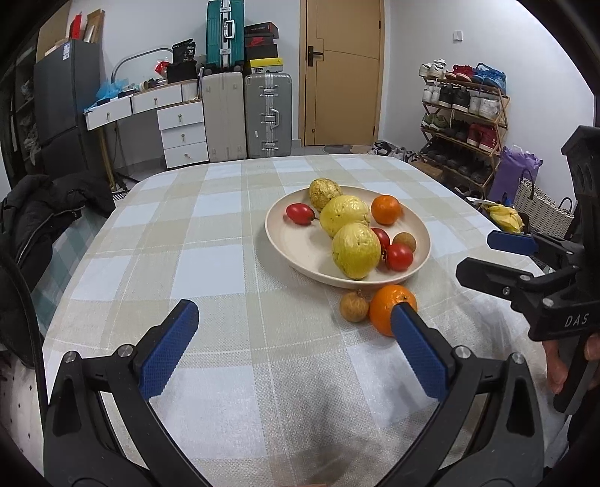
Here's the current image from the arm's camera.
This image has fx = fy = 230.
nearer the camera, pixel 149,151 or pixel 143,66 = pixel 143,66
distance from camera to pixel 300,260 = 0.9 feet
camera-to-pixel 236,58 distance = 4.3 feet
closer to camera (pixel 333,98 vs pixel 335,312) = pixel 335,312
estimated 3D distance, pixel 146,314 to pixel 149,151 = 7.8 feet
